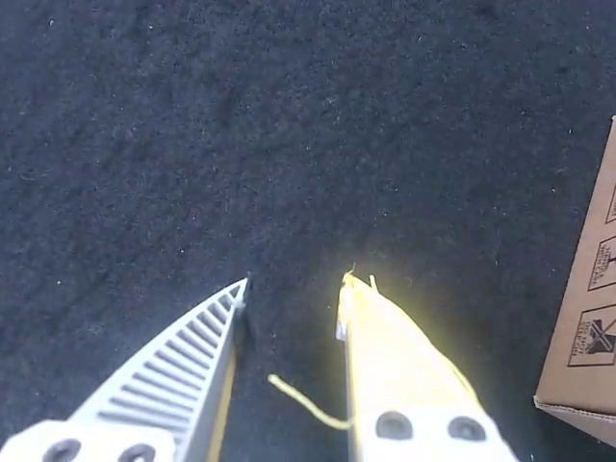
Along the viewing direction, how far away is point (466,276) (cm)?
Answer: About 18.0 centimetres.
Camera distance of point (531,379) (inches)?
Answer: About 6.6 inches.
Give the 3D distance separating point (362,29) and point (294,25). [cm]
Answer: About 3.5 centimetres.
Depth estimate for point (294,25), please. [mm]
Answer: About 218 millimetres.
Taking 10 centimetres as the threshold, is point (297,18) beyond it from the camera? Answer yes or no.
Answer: Yes.
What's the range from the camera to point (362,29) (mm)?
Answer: About 221 millimetres.
